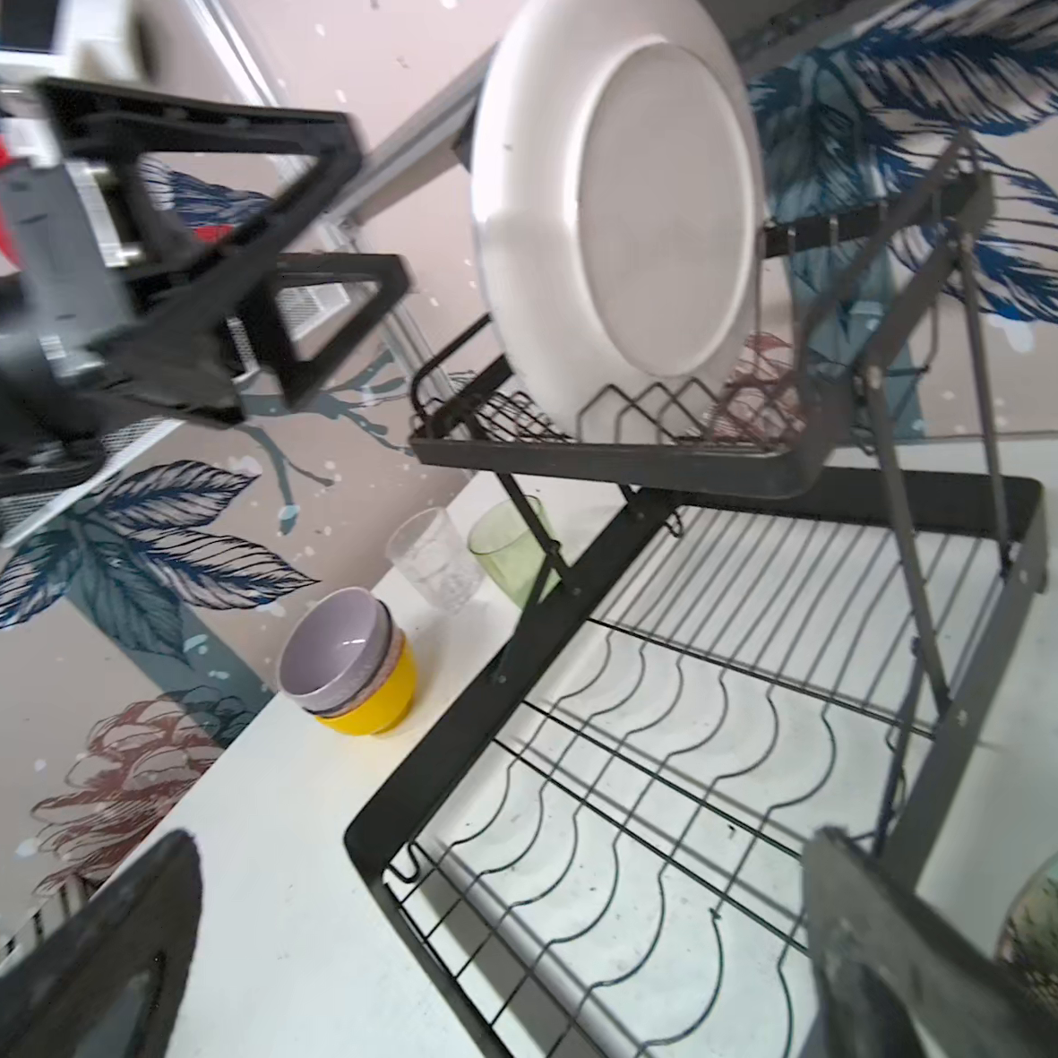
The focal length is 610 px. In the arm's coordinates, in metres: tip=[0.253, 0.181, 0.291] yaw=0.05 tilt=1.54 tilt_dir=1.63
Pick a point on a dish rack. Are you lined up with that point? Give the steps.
Dish rack: at (735, 694)
Spot straight below the gripper: below the image
Offset right in the image ~ 0.047 m
Offset up in the image ~ 0.244 m
Image right, in the arm's axes = (cos(yaw), sin(yaw)) = (cos(0.05), sin(0.05)) = (0.999, 0.050)
Image up, in the arm's axes = (-sin(yaw), cos(yaw)) = (-0.050, 0.999)
Move = offset right * image right + offset up * image up = 0.047 * (0.999, 0.050) + 0.244 * (-0.050, 0.999) = (0.035, 0.246) m
Goal = tip + move = (0.253, 0.181) + (0.035, 0.246) = (0.288, 0.427) m
Distance to move = sqrt(0.035**2 + 0.246**2) = 0.248 m
Lined up (within 0.02 m)? 0.248 >= 0.02, so no
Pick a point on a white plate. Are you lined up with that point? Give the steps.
White plate: at (616, 168)
Spot straight below the gripper: below the image
Offset right in the image ~ 0.087 m
Offset up in the image ~ 0.235 m
Image right, in the arm's axes = (cos(yaw), sin(yaw)) = (cos(0.05), sin(0.05)) = (0.999, 0.050)
Image up, in the arm's axes = (-sin(yaw), cos(yaw)) = (-0.050, 0.999)
Move = offset right * image right + offset up * image up = 0.087 * (0.999, 0.050) + 0.235 * (-0.050, 0.999) = (0.075, 0.239) m
Goal = tip + move = (0.253, 0.181) + (0.075, 0.239) = (0.328, 0.420) m
Distance to move = sqrt(0.075**2 + 0.239**2) = 0.250 m
Lined up (within 0.02 m)? 0.250 >= 0.02, so no
